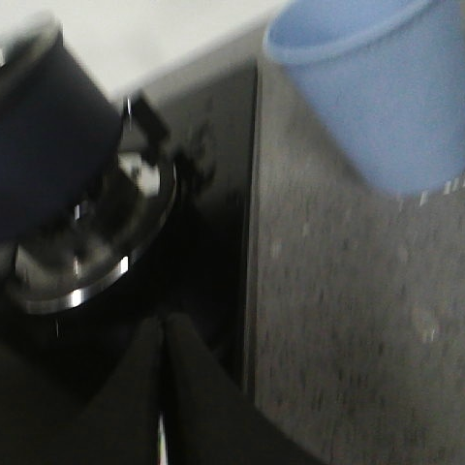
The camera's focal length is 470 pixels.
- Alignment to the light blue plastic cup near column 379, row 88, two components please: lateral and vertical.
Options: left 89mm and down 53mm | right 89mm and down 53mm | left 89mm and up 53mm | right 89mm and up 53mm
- right 89mm and up 53mm
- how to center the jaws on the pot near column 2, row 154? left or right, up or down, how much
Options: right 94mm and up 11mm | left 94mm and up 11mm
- left 94mm and up 11mm
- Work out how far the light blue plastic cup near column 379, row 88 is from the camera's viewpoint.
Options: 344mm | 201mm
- 201mm
